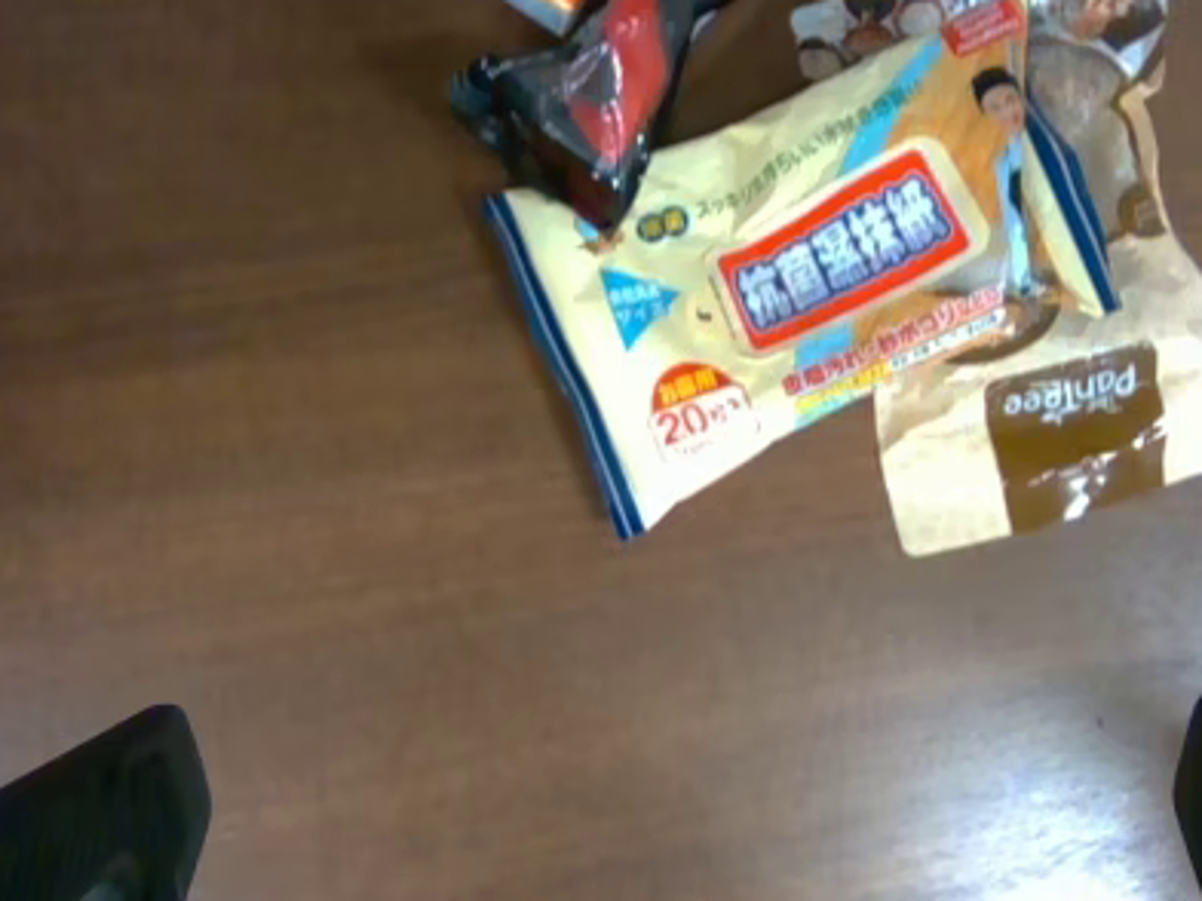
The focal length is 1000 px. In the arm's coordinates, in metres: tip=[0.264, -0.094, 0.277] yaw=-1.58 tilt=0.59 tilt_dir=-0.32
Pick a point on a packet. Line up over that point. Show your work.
Packet: at (801, 268)
Where the gripper would land: (538, 564)
Gap right in the image ≈ 0.088 m
Gap up in the image ≈ 0.108 m
Image right, in the arm's axes = (cos(yaw), sin(yaw)) = (cos(-1.58), sin(-1.58)) = (-0.009, -1.000)
Image up, in the arm's axes = (-sin(yaw), cos(yaw)) = (1.000, -0.009)
Move = gap right * image right + gap up * image up = 0.088 * (-0.009, -1.000) + 0.108 * (1.000, -0.009) = (0.107, -0.089) m
New position = tip + move = (0.264, -0.094) + (0.107, -0.089) = (0.371, -0.183) m
Distance to move = sqrt(0.107^2 + (-0.089)^2) = 0.139 m
Lined up before moving (within 0.02 m)? 0.139 >= 0.02, so no
